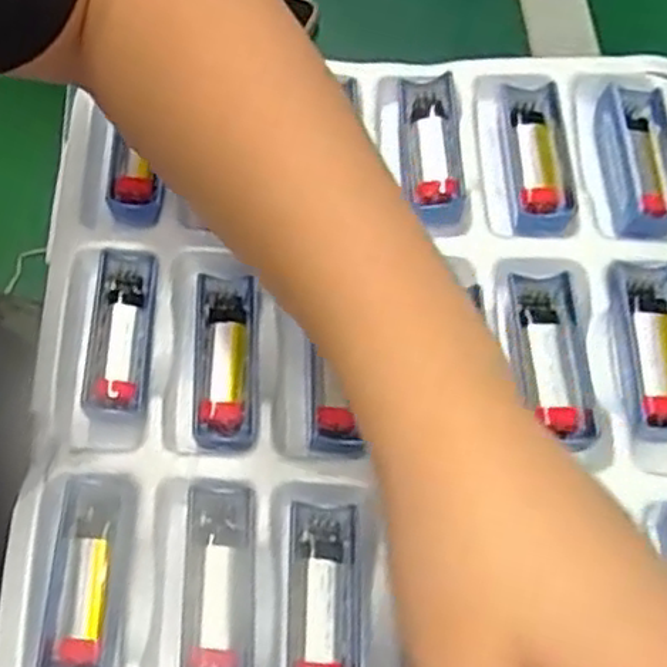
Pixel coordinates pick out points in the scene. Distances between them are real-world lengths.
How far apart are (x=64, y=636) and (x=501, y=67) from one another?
1.157 feet

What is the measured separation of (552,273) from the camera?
16.23 inches

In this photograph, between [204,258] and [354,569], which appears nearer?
[354,569]

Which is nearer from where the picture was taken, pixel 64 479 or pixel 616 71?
pixel 64 479

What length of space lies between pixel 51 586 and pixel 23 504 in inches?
1.49

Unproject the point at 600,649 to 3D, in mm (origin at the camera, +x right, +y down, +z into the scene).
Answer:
(66, 81, 237)

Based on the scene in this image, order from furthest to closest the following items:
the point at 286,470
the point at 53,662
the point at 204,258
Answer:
the point at 204,258 > the point at 286,470 > the point at 53,662

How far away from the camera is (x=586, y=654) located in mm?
237

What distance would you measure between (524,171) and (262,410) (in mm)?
182

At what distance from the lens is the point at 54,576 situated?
1.105ft

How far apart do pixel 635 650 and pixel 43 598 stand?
0.712 feet

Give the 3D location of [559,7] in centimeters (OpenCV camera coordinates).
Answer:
(15.2, -22.7, 62.9)

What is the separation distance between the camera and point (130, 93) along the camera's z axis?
327mm

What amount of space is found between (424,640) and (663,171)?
0.953 feet

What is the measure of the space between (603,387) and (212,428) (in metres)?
0.17

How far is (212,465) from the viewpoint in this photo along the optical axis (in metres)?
0.36

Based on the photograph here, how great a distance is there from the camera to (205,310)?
1.283 ft

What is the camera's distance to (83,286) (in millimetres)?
400

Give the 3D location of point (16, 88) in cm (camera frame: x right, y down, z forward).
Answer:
(-26.0, -20.1, 66.2)

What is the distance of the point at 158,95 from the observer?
320 millimetres

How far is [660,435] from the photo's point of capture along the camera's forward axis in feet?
1.29

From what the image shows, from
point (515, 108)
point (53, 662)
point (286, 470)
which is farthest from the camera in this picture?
point (515, 108)

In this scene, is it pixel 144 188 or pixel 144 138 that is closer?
pixel 144 138
